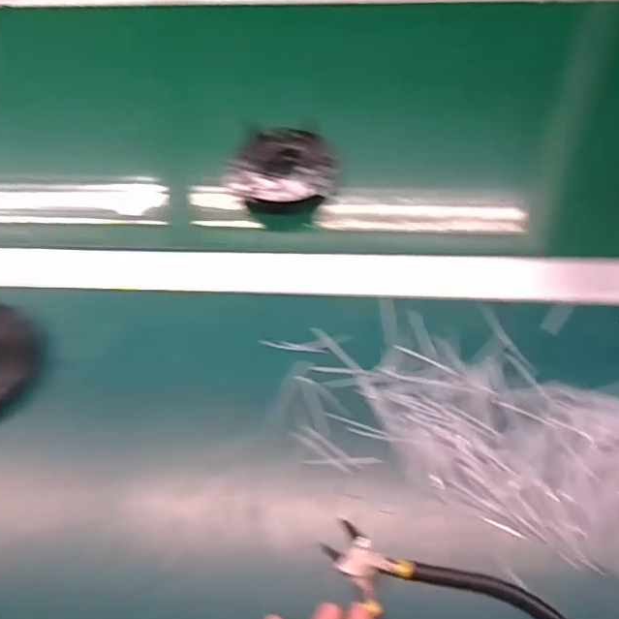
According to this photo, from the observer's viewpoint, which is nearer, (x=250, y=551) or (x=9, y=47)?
(x=250, y=551)

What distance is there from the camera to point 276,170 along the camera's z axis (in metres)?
0.55

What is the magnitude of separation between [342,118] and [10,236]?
0.58 metres

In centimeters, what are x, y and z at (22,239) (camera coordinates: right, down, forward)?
(-40.7, -10.3, 84.7)

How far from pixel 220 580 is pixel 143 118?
0.88 m

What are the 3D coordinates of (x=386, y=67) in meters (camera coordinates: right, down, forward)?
(0.144, -0.427, 0.948)

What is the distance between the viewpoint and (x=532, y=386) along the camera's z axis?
410 millimetres

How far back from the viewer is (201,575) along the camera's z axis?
1.301 ft

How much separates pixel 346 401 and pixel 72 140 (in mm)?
826

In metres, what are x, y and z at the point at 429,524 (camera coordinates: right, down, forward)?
(0.087, 0.149, 0.382)

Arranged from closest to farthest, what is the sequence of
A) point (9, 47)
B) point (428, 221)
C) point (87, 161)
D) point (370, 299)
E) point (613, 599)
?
point (613, 599) < point (370, 299) < point (428, 221) < point (9, 47) < point (87, 161)

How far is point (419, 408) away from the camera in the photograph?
415mm

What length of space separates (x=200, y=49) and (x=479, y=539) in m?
0.94

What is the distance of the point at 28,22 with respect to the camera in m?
0.89

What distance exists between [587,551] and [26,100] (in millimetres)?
1014

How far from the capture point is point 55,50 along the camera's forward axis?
934 mm

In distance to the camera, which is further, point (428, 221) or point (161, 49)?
point (161, 49)

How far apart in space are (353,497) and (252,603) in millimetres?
93

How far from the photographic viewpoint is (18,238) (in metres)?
0.84

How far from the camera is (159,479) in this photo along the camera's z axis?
1.424 feet

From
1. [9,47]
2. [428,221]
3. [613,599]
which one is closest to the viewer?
[613,599]

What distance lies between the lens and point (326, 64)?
99.2cm

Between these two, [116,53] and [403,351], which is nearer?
[403,351]
